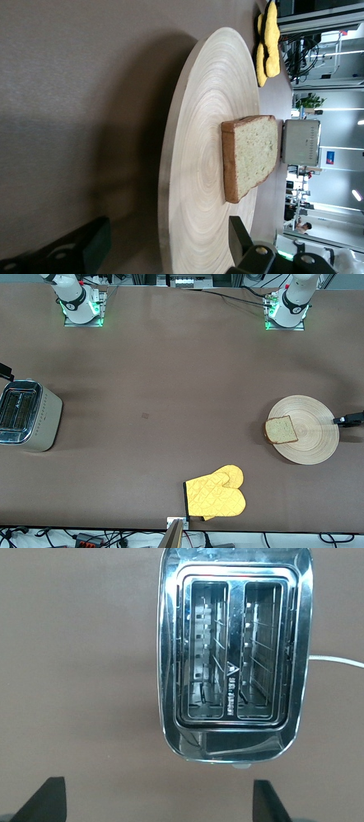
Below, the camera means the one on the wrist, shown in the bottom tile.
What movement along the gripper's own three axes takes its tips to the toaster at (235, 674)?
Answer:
To get to the toaster at (235, 674): 6.5 cm right, 3.8 cm up and 16.5 cm forward.
